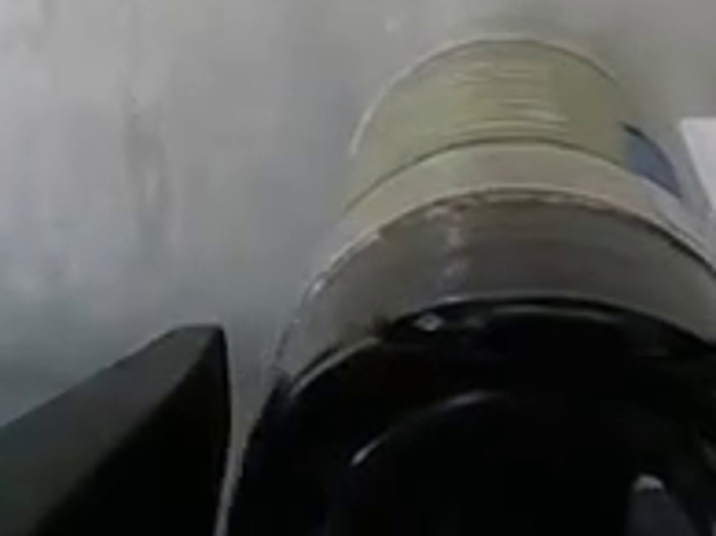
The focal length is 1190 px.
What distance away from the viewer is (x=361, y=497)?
0.282 ft

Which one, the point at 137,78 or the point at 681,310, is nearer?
the point at 681,310

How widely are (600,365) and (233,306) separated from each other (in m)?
0.124

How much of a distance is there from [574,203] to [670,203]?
2.1 cm

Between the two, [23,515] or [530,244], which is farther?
[530,244]

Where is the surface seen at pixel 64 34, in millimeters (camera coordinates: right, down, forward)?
(-45, -36, 185)

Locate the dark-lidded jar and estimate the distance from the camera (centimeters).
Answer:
[504,170], 11.3 centimeters

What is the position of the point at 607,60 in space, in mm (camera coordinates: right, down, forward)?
(39, -32, 180)

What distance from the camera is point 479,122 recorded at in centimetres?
13.2

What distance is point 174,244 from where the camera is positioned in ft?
0.647

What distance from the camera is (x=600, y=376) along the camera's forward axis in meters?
0.082

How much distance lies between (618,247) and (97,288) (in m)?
0.124

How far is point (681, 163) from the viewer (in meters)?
0.185

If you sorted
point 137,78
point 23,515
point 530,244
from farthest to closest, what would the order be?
point 137,78, point 530,244, point 23,515

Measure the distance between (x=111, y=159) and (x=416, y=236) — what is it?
0.104 meters

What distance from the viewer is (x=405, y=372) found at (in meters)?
0.083

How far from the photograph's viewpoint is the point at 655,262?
0.094 metres

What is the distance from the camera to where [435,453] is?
85mm
